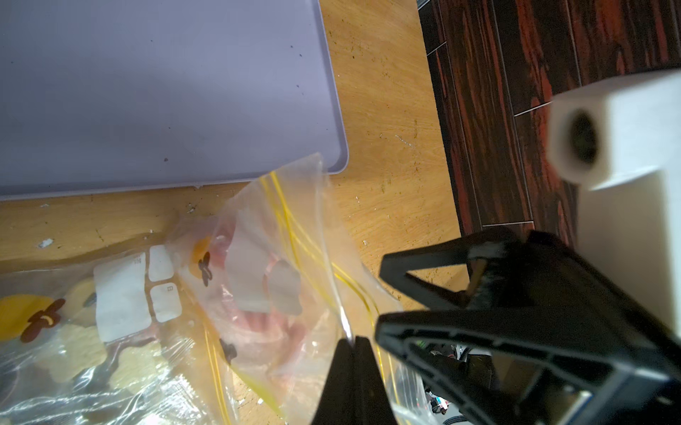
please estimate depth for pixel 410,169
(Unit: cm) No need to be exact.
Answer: 50
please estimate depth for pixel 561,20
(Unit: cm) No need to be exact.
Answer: 45
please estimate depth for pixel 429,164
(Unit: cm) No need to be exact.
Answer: 55
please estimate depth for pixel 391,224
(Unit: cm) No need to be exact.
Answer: 43
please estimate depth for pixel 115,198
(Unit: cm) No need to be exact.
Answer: 19
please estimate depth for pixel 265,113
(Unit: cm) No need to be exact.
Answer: 29
